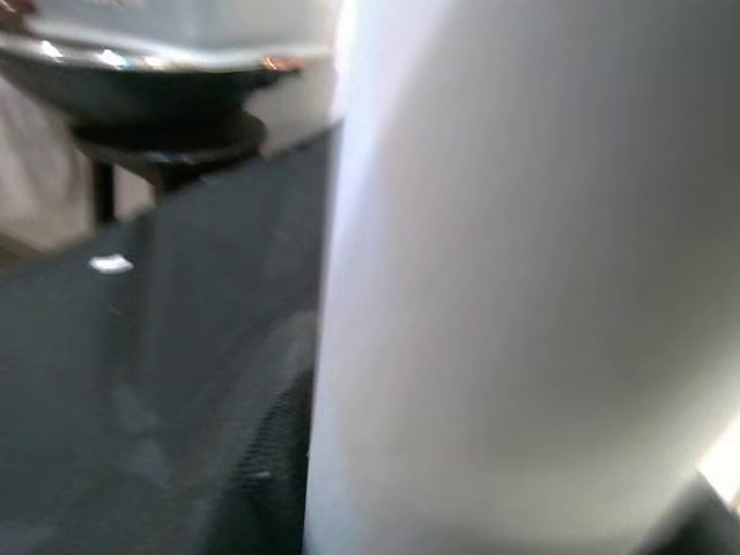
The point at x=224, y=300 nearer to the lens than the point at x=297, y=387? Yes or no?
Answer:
No.
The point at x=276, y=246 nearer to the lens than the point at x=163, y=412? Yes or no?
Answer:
No.
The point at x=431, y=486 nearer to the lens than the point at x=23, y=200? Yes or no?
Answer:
Yes.
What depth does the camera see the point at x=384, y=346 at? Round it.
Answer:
Around 6 cm.
